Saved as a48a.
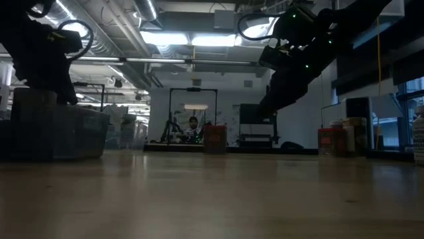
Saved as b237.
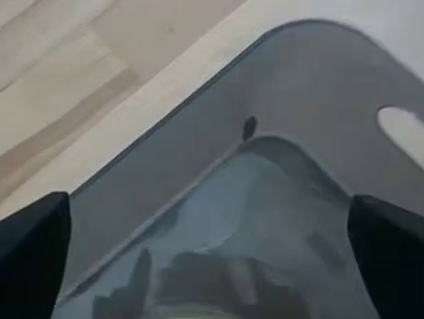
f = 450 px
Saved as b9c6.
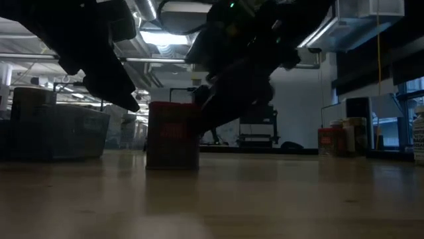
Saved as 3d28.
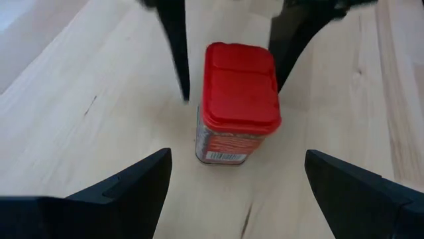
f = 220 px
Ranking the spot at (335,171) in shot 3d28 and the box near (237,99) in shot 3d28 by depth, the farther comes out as the box near (237,99) in shot 3d28.
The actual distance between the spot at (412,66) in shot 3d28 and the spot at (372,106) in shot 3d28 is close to 11.1 centimetres.
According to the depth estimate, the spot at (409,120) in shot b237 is 22.7 centimetres from the camera.
